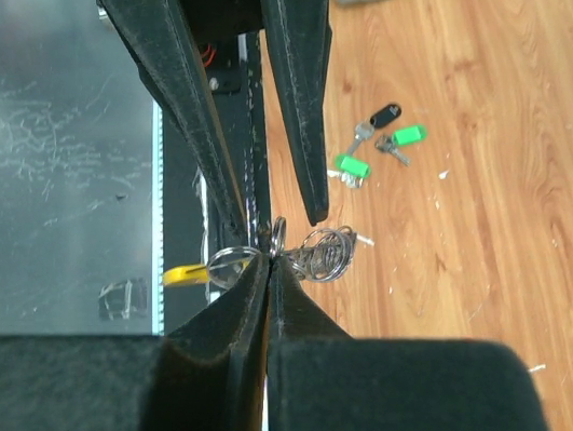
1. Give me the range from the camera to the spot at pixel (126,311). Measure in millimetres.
497 mm.
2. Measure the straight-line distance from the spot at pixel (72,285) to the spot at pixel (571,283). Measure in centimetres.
60.6 cm.
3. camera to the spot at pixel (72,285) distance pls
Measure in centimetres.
50.3 cm.
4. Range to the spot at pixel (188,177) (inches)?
21.1 in.
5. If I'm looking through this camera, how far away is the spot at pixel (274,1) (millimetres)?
103 mm.
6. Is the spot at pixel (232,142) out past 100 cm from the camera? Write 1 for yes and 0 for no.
0
